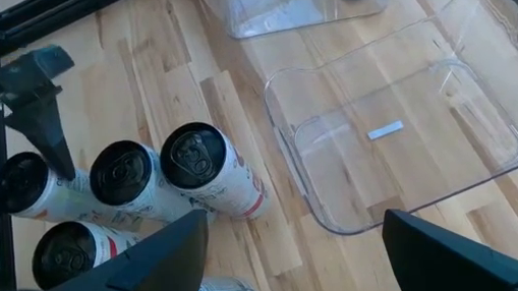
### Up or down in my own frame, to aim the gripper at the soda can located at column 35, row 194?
The gripper should go down.

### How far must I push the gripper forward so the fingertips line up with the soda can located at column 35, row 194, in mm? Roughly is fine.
150 mm.

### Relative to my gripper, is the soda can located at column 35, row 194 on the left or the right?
Easy: left.

